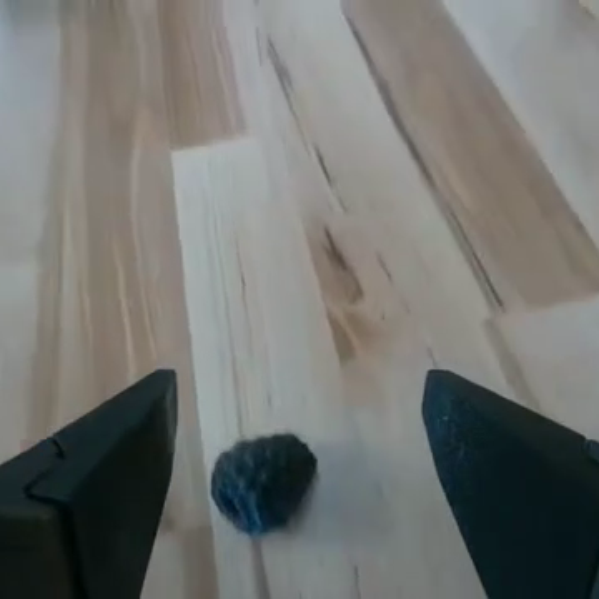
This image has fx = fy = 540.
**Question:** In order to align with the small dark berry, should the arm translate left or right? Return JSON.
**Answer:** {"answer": "left"}

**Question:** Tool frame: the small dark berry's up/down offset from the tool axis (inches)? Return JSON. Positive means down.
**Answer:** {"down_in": 1.1}

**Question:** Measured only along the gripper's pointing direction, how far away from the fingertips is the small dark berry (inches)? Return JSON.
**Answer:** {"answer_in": 0.3}

